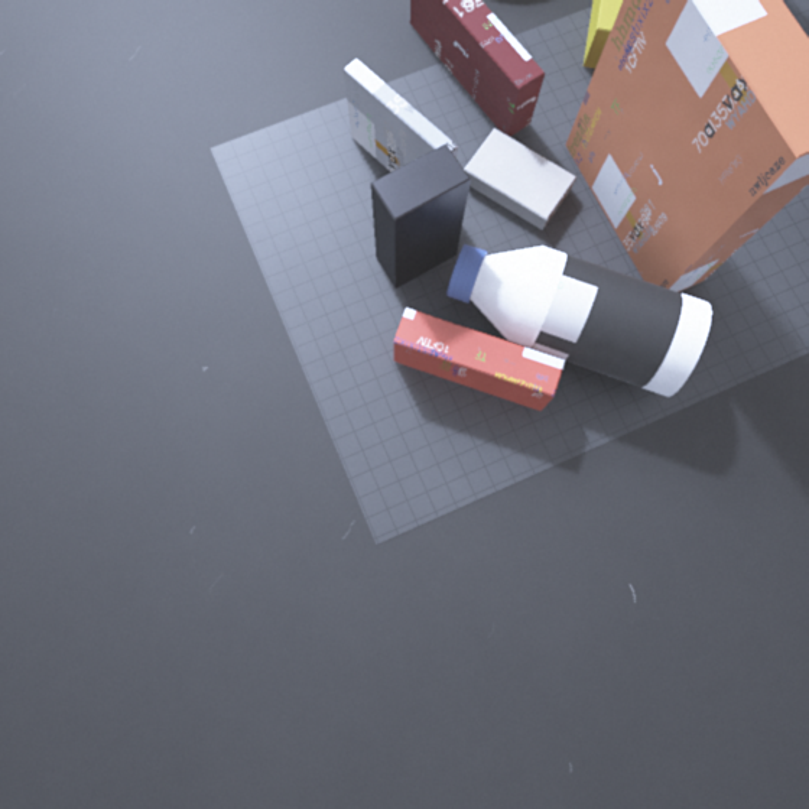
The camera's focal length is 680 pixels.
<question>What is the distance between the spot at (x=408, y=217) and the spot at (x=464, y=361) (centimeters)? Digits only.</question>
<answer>8.0</answer>
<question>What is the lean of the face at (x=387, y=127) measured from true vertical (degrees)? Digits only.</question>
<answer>0</answer>
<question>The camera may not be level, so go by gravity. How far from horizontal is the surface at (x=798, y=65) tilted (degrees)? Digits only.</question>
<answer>0</answer>
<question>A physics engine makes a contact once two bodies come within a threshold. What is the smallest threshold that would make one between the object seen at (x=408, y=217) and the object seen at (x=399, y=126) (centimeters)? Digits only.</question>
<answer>0.7</answer>
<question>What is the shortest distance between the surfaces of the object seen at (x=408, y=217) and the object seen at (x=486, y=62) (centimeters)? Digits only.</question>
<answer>7.5</answer>
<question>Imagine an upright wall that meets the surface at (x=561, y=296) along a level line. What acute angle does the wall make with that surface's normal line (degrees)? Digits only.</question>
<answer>15</answer>
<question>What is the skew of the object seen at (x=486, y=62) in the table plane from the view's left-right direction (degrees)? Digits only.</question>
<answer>54</answer>
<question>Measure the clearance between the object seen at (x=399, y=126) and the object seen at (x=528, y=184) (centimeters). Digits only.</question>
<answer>1.7</answer>
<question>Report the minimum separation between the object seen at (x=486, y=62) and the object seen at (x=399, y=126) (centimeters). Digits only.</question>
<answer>5.9</answer>
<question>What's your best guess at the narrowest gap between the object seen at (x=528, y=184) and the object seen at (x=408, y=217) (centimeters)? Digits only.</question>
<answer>3.4</answer>
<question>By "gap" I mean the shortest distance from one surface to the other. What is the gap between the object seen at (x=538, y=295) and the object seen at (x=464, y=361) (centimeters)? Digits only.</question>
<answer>0.5</answer>
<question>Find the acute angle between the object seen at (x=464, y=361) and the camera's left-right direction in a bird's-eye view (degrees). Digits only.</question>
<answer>19</answer>
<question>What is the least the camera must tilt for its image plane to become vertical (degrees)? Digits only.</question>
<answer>77</answer>
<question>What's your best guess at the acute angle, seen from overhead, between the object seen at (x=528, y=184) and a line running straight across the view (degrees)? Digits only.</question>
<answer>34</answer>
